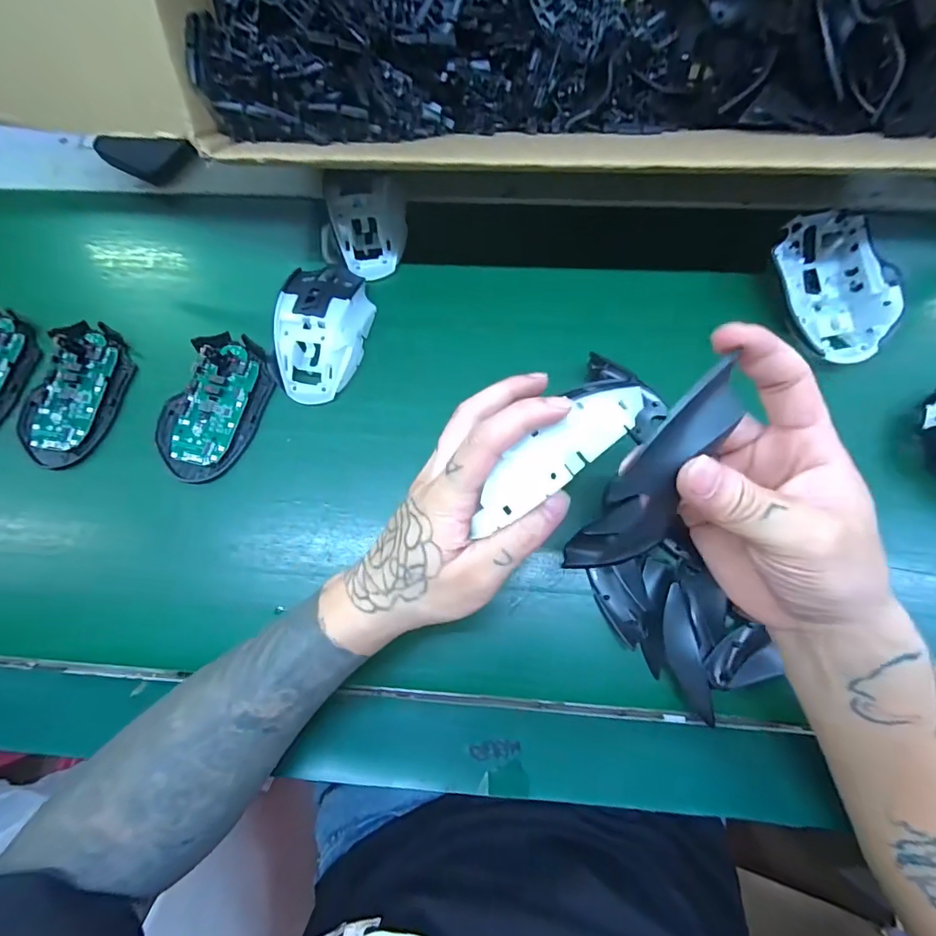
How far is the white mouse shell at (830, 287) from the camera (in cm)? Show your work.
Opposite edges: (818, 213), (864, 362)
Actual size ≈ 11.7 cm
Apparent size = √((864 − 818)² + (362 − 213)²) = 156 px
Focal length ≈ 460 px
Depth = focal length × actual size / apparent size = 460 × 11.7 / 156 = 34.5 cm
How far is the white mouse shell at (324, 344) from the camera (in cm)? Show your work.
Opposite edges: (326, 266), (326, 403)
Actual size ≈ 10.7 cm
Apparent size = 403 − 266 = 137 px
Depth = focal length × actual size / apparent size = 460 × 10.7 / 137 = 35.9 cm
